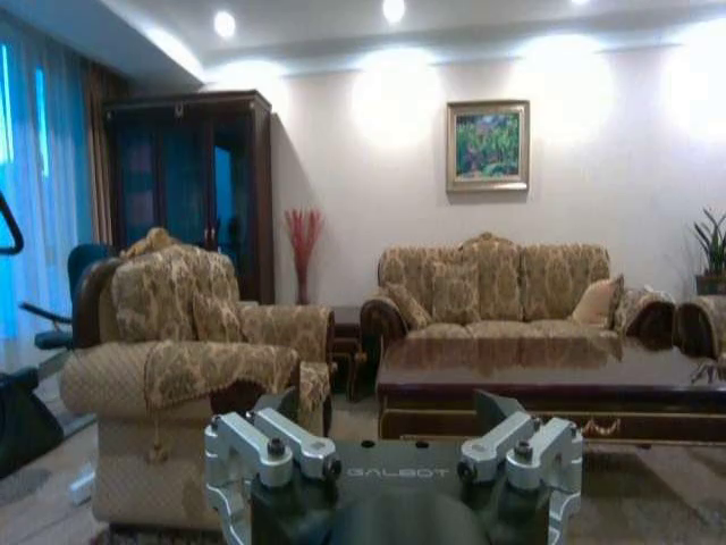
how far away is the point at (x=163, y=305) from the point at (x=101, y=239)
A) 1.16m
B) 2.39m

B) 2.39m

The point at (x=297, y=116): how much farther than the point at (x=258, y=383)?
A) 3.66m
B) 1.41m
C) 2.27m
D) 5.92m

C) 2.27m

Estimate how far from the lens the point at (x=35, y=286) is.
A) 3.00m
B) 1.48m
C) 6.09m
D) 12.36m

A) 3.00m

